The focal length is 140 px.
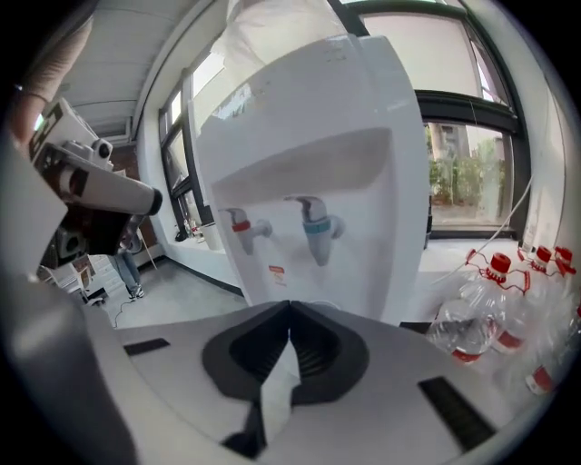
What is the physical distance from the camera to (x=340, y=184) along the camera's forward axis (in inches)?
4.83

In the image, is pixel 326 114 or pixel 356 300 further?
pixel 356 300

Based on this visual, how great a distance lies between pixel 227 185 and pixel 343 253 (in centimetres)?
18.2

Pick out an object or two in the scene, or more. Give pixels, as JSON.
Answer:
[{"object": "white water dispenser", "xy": [318, 173]}]

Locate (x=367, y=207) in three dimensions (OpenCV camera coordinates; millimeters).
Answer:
(70, -24, 118)

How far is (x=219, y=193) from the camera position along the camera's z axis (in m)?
0.202

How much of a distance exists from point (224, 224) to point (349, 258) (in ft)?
0.686

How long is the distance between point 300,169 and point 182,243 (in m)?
1.927

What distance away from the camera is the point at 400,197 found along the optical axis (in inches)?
3.52

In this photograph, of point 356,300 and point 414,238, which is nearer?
point 414,238

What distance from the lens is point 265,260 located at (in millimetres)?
241

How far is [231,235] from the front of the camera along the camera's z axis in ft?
0.784

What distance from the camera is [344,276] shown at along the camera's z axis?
0.539ft

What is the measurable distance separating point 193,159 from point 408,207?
1.726 m

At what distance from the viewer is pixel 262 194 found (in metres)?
0.172

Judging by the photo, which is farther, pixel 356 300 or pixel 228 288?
pixel 228 288

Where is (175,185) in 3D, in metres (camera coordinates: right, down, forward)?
(-1.714, -0.693, 1.598)

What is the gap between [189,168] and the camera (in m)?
1.160
